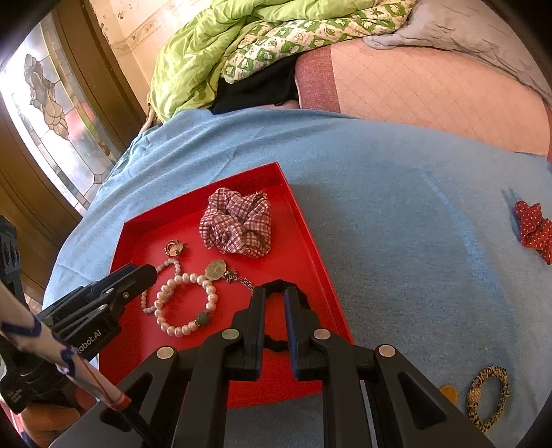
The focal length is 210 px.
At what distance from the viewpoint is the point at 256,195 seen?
8.64 inches

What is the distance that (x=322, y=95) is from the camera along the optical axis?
0.386 metres

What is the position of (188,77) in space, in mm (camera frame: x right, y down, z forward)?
(-222, -424, 409)

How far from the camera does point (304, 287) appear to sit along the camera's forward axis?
0.181 m

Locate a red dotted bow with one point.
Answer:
(533, 227)

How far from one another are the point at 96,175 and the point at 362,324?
1111mm

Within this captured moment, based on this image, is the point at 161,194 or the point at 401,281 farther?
the point at 161,194

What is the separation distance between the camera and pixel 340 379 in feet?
0.173

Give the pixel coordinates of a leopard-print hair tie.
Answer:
(490, 400)

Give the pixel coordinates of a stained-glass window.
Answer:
(52, 114)

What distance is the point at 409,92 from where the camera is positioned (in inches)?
11.38

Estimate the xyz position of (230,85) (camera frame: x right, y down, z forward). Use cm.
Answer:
(-11.4, -41.6, 46.0)

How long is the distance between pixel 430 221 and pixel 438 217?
0.015 metres

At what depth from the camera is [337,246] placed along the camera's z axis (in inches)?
7.85

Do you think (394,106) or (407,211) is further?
(394,106)

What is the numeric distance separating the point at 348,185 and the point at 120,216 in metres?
0.393

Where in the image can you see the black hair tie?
(278, 283)

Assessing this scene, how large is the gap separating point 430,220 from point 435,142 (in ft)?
0.670

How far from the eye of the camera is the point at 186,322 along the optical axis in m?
0.183

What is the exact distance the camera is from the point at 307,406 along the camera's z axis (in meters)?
0.120

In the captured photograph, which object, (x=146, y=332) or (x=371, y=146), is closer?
(x=146, y=332)
